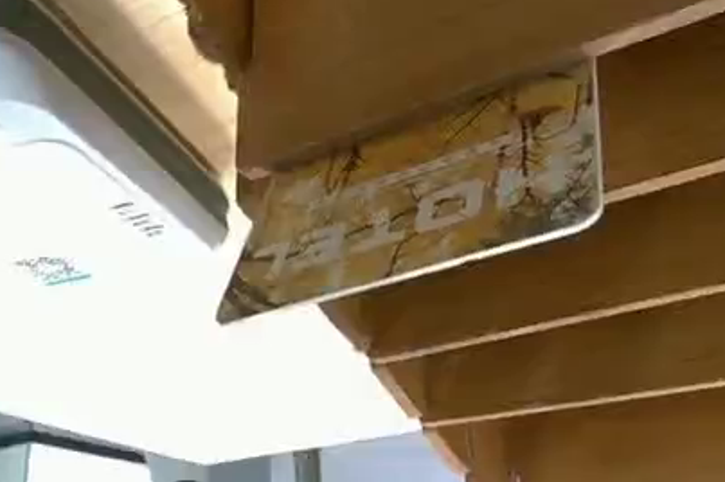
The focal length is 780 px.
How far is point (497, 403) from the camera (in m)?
0.180
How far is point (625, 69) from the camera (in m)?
0.132
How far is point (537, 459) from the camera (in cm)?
22.2
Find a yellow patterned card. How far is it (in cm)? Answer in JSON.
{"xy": [416, 189], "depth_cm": 10.9}
